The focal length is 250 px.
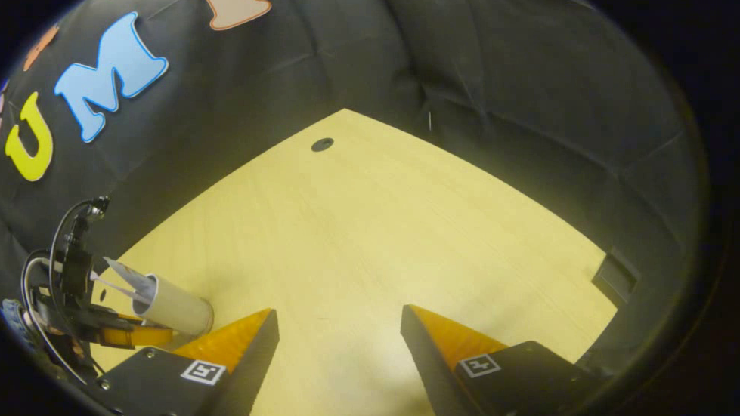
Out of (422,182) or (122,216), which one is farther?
(122,216)

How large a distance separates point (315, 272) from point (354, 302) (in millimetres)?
69

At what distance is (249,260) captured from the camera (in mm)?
325

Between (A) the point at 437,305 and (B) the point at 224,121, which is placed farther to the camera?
(B) the point at 224,121

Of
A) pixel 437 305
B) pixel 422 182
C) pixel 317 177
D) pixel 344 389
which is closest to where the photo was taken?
pixel 344 389

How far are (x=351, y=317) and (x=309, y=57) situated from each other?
0.607m

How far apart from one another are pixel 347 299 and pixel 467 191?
215mm

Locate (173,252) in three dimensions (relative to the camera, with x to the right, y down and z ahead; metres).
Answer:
(-0.409, 0.100, 0.396)

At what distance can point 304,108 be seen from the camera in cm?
56.5

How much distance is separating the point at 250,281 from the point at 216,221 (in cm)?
20.7

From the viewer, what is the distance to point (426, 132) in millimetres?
710

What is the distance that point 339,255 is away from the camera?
295mm

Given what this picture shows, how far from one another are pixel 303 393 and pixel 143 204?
2.130 feet

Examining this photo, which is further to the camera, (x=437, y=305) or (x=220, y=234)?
(x=220, y=234)

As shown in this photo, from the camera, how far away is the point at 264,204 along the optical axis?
414 mm

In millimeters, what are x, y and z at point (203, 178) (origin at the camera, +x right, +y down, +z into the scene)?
(-413, -95, 525)

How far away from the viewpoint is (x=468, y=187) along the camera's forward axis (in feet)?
1.043

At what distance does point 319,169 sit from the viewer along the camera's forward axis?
44.3cm

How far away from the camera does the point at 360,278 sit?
0.868 feet

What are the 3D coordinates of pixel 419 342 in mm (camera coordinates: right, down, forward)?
(31, 82, 116)

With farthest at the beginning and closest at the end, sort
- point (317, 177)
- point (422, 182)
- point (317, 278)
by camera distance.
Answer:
1. point (317, 177)
2. point (422, 182)
3. point (317, 278)

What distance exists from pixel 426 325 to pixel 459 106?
527mm

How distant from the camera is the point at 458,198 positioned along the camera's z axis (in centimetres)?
31.0
